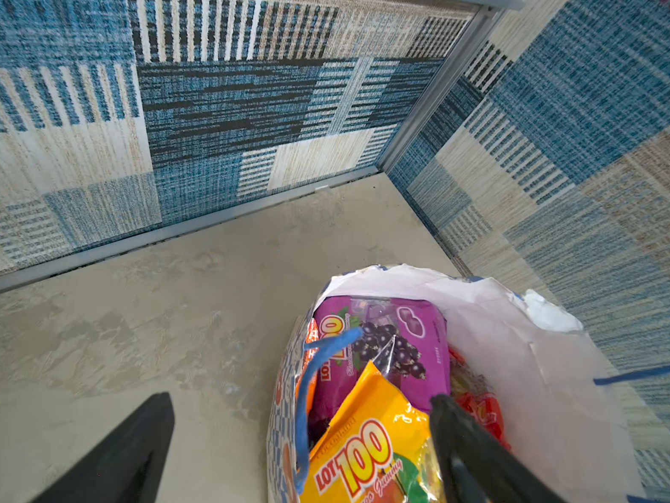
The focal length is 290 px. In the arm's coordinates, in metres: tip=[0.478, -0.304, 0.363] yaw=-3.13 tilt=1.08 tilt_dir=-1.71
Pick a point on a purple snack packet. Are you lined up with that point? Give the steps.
Purple snack packet: at (403, 339)
Spot straight below the gripper: (220, 444)
Gap right in the image ~ 0.162 m
Gap up in the image ~ 0.082 m
Image right, in the arm's axes = (cos(yaw), sin(yaw)) = (cos(-3.13), sin(-3.13)) = (-1.000, -0.012)
Image up, in the arm's axes = (-sin(yaw), cos(yaw)) = (0.012, -1.000)
Move = gap right * image right + gap up * image up = 0.162 * (-1.000, -0.012) + 0.082 * (0.012, -1.000) = (-0.161, -0.084) m
Goal = tip + move = (0.478, -0.304) + (-0.161, -0.084) = (0.317, -0.388) m
Distance to move = sqrt((-0.161)**2 + (-0.084)**2) = 0.182 m
Lined up (within 0.02 m)? 0.182 >= 0.02, so no
